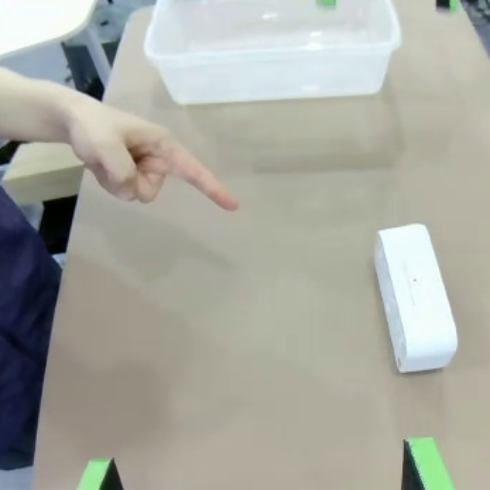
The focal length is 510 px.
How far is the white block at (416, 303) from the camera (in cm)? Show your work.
Physical span ≈ 13.9 cm
Edge pixels: (399, 227), (431, 369)
Apparent span = √((431 - 399)² + (369 - 227)²) = 146 px
Depth = focal length · physical span / apparent span = 510 · 13.9 / 146 = 48.6 cm
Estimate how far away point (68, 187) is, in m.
1.611
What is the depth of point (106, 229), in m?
0.596
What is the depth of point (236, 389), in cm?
50.0
